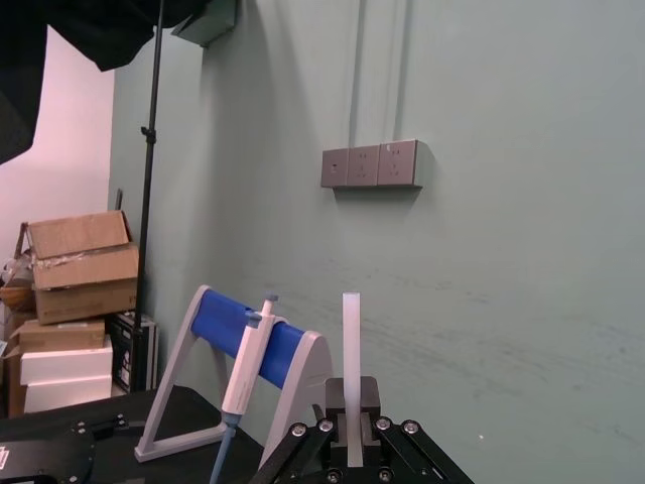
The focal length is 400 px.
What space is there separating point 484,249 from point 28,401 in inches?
66.46

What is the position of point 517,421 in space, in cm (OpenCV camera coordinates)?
(30.7, 27.9, 63.3)

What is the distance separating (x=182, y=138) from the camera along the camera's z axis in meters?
1.60

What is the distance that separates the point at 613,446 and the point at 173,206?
61.90 inches

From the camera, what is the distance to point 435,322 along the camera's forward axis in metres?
0.74

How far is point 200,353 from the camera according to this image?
1518 millimetres

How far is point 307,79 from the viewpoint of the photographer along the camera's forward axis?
1.04 m

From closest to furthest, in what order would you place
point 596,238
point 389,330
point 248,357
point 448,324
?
1. point 248,357
2. point 596,238
3. point 448,324
4. point 389,330

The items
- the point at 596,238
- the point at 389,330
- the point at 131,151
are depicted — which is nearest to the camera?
the point at 596,238

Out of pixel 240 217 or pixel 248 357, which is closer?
pixel 248 357

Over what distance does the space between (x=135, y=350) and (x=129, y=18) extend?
0.96 metres

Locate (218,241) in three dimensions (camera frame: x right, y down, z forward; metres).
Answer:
(-0.371, -0.024, 1.362)

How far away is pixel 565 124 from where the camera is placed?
0.60 m

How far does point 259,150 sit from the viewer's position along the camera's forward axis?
1194 millimetres

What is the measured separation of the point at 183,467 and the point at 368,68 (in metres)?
0.85

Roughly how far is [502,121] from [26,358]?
174.6 centimetres

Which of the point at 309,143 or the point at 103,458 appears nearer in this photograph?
the point at 103,458

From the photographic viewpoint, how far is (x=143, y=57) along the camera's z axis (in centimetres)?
201.4

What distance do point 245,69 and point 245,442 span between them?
1.09m

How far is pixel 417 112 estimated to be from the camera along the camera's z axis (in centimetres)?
79.0

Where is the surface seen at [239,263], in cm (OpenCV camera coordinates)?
(-27.5, 4.8, 125.7)

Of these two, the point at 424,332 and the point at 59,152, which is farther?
the point at 59,152

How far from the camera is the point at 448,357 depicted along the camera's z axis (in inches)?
28.46
